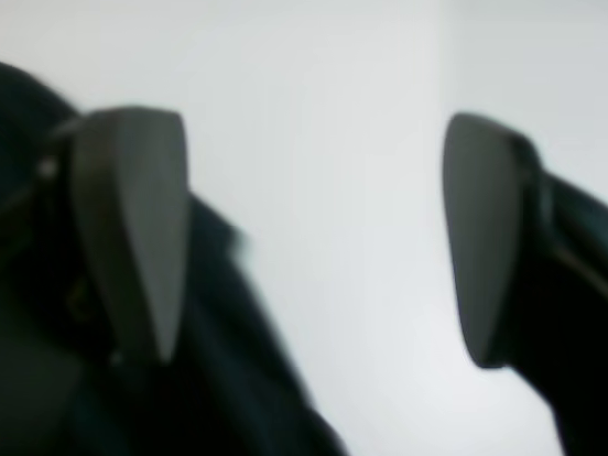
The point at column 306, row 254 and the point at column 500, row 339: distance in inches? 5.2in.
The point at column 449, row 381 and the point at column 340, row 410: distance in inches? 1.7in.
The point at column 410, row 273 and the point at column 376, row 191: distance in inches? 1.3in.
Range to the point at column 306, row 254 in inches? 8.6in.
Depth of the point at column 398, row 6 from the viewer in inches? 10.3in.
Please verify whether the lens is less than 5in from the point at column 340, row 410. No.
